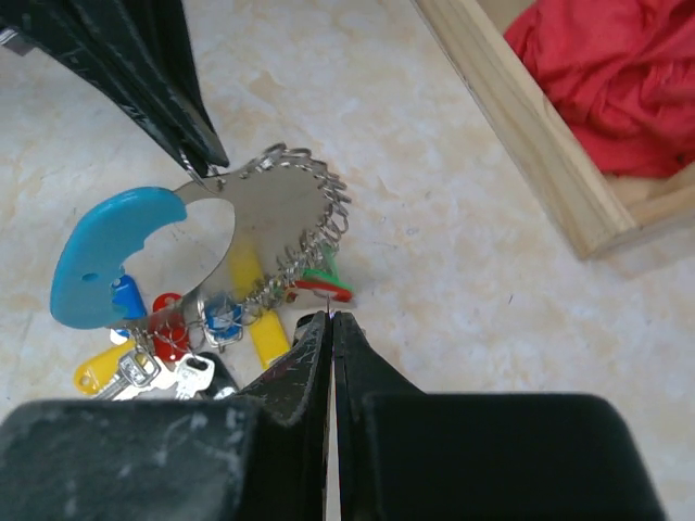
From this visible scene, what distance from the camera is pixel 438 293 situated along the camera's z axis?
32.0 centimetres

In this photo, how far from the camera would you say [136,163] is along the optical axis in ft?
1.114

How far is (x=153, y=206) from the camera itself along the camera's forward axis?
0.156 m

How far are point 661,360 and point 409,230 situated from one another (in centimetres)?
21.2

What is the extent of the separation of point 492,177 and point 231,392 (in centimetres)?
27.2

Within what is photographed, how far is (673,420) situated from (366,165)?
0.973 ft

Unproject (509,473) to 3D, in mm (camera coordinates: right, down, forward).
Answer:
(12, 15, 31)

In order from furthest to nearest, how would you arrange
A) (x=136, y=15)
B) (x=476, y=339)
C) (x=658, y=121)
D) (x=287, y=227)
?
(x=658, y=121) > (x=476, y=339) > (x=287, y=227) > (x=136, y=15)

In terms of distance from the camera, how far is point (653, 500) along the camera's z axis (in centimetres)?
3.0

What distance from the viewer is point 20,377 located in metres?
0.269

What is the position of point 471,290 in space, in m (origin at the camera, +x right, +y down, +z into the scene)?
(0.095, 0.020, 0.324)

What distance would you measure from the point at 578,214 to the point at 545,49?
14.3cm

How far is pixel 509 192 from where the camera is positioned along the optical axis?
0.363 meters

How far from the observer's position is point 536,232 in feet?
1.148

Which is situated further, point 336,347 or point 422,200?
point 422,200

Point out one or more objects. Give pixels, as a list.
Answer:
- keyring (277, 212)

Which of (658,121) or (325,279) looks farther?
(658,121)

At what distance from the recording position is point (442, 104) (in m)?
0.395
